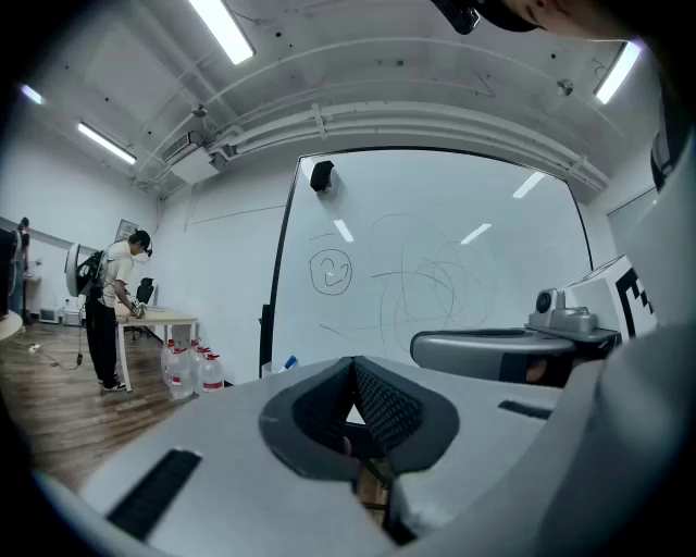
nearer to lens (the spot at pixel (377, 415) / the spot at pixel (206, 276)):
spot at pixel (377, 415)
direct distance the spot at pixel (499, 256)–the spot at pixel (338, 345) (meters):
0.518
depth reading for the spot at pixel (335, 331) (meters):
0.425
the spot at pixel (499, 256) range from camera (meters):
0.368
the spot at pixel (338, 345) depth (from camera) (meters):
0.416
sensor-to-spot at pixel (472, 194) distance (meters):
0.413
the spot at pixel (346, 271) distance to camera (meters):
0.446
the spot at pixel (206, 276) / the spot at pixel (377, 415) distance (meters):
2.592
